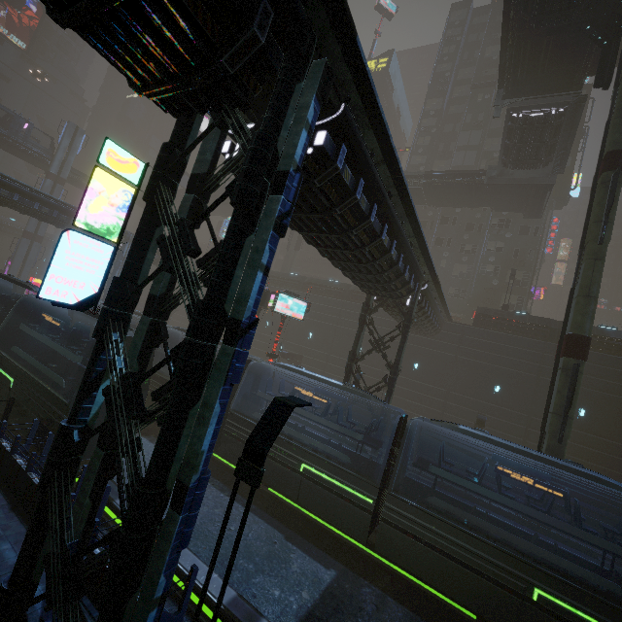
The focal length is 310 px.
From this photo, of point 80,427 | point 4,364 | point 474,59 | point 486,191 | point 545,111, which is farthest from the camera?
point 474,59

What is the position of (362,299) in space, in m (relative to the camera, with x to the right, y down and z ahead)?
(5.59, -1.20, 33.41)

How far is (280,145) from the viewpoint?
18.3ft

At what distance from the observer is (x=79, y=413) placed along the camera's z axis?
6098 millimetres

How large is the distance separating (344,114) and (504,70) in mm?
25279

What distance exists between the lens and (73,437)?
5922 mm

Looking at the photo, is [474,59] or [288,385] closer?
[288,385]

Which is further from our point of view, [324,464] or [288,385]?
[288,385]

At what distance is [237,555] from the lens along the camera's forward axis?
34.8ft

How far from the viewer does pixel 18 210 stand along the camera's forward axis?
2580 centimetres

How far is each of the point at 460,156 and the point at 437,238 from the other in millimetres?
11769

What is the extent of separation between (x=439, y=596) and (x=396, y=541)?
256 cm

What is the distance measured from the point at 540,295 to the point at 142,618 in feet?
297

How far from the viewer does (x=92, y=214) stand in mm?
5770

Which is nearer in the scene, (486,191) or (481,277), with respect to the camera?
(486,191)

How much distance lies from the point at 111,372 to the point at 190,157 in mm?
88124

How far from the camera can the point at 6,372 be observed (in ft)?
43.7

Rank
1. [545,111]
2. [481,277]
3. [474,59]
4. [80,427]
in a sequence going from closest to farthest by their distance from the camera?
[80,427] → [545,111] → [481,277] → [474,59]

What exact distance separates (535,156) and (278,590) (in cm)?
3281

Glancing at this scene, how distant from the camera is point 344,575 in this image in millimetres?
11148

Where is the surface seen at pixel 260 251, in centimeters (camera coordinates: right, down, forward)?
(-94, -112, 583)

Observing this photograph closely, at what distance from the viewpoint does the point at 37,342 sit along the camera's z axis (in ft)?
48.3

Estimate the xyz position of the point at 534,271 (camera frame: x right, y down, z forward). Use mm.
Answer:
(25864, -4564, 36062)
